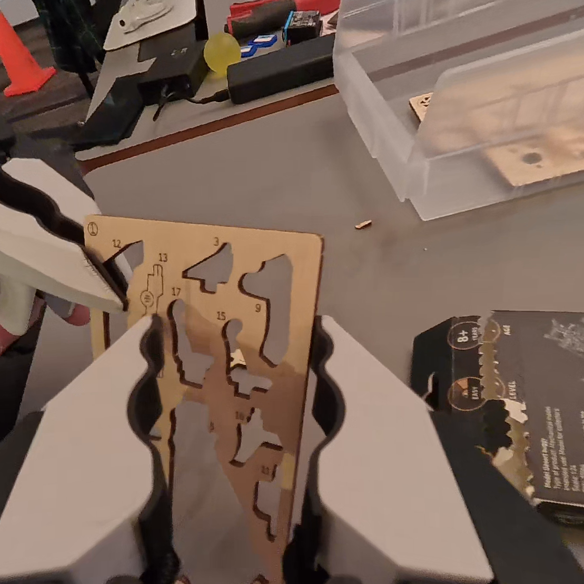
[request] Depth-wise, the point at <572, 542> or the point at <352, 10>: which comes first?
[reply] point at <572, 542>
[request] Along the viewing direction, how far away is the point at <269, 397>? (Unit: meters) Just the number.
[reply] 0.139
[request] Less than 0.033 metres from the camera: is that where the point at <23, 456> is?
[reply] no
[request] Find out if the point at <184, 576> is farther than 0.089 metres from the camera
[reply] yes
